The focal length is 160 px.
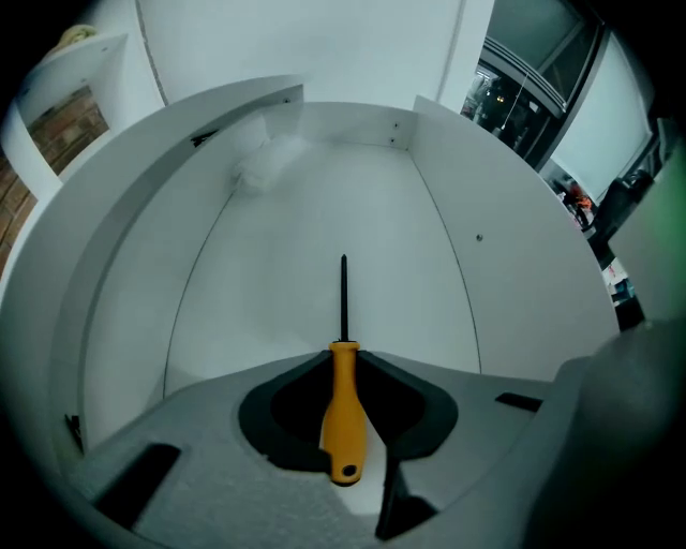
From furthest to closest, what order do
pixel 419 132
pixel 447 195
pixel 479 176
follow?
pixel 419 132 → pixel 447 195 → pixel 479 176

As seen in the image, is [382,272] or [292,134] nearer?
[382,272]

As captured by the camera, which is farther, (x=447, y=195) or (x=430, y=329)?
(x=447, y=195)

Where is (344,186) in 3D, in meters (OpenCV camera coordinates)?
(0.004, -0.112, 0.197)

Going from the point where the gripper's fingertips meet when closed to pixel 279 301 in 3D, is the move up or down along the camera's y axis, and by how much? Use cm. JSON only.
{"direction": "up", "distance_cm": 2.9}

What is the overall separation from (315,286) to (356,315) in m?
0.040

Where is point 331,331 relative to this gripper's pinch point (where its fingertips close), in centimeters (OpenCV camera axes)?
(-1.5, -0.9, 0.6)

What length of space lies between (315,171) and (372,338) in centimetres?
22.6

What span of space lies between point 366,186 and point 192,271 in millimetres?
226

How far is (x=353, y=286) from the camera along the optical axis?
0.440 feet

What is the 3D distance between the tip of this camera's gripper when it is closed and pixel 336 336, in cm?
1.4

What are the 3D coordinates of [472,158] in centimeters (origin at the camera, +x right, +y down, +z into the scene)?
(13.5, -11.8, 12.0)

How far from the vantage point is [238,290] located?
125 millimetres

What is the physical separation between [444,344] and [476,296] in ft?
0.186

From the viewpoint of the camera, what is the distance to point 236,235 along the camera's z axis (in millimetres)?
151

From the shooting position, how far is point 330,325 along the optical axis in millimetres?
118

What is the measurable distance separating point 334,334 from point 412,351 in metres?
0.062

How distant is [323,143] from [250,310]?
31.3 cm

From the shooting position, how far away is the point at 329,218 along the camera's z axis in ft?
0.553

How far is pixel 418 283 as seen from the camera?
14.0 cm

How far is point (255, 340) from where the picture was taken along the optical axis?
108 mm

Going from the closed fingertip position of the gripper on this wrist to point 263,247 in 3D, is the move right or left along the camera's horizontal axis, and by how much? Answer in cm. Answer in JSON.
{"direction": "left", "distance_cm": 8.4}

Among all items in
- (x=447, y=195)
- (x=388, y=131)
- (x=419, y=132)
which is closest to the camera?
(x=447, y=195)

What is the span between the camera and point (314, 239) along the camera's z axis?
0.505ft

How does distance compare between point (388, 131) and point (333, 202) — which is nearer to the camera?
point (333, 202)

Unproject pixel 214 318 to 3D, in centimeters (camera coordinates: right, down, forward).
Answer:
(-10.5, 3.9, 11.2)

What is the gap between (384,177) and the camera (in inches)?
8.43
